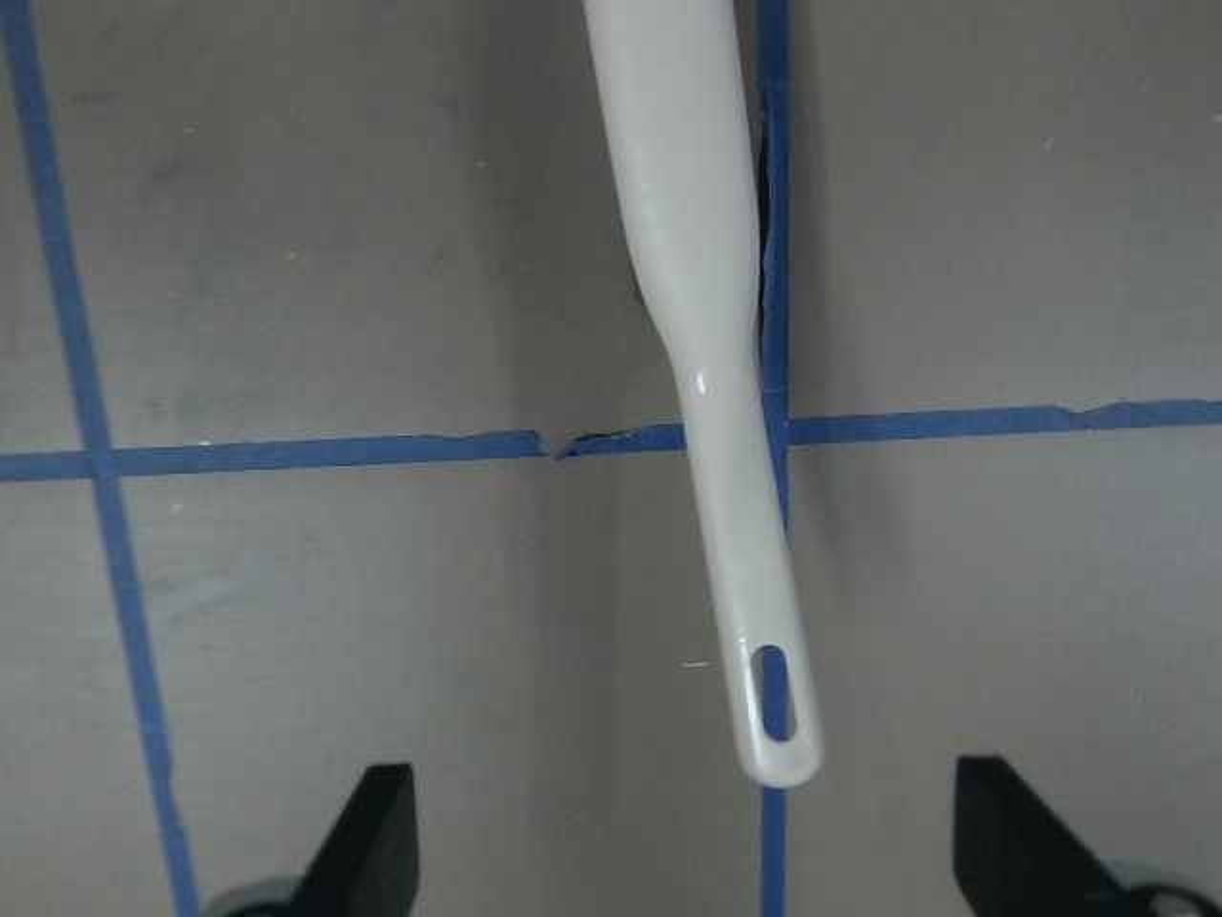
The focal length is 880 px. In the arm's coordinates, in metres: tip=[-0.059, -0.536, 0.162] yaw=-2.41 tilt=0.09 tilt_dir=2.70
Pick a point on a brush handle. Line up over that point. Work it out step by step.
Brush handle: pixel (669, 67)
Where the gripper would land: (632, 537)
Offset right in the image ~ 0.008 m
Offset up in the image ~ 0.147 m
Image right, in the arm's axes = (cos(yaw), sin(yaw)) = (cos(-2.41), sin(-2.41)) = (-0.744, -0.668)
Image up, in the arm's axes = (-sin(yaw), cos(yaw)) = (0.668, -0.744)
Move = offset right * image right + offset up * image up = 0.008 * (-0.744, -0.668) + 0.147 * (0.668, -0.744) = (0.092, -0.115) m
New position = tip + move = (-0.059, -0.536) + (0.092, -0.115) = (0.033, -0.651) m
Length of the move = sqrt(0.092**2 + (-0.115)**2) = 0.147 m
Already lined up (within 0.02 m)? 0.147 >= 0.02, so no
